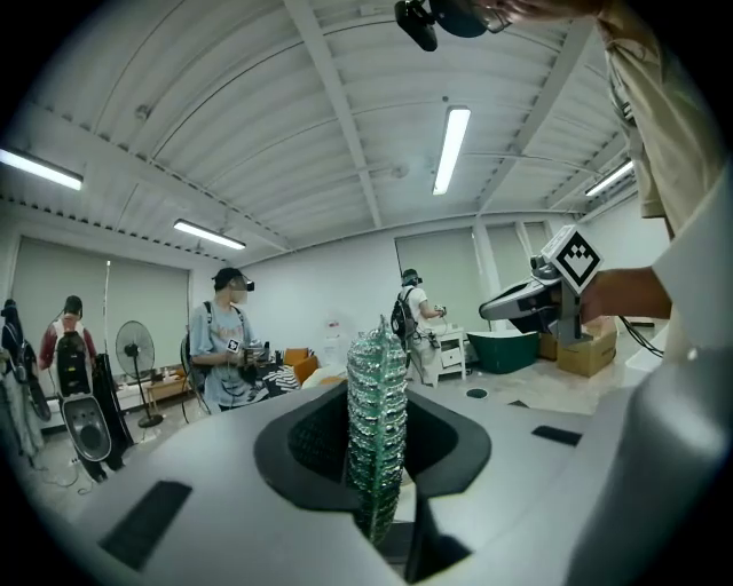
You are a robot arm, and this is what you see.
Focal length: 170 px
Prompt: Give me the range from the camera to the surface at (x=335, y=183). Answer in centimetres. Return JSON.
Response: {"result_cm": 195.2}

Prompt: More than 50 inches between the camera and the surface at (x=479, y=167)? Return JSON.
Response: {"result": true}

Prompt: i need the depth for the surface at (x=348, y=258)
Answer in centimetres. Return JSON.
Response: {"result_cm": 323.2}

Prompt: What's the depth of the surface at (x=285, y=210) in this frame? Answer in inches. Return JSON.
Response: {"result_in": 90.7}

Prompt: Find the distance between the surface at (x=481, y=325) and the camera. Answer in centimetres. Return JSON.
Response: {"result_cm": 282.7}

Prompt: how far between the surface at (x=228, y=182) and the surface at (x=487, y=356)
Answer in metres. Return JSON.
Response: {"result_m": 4.214}

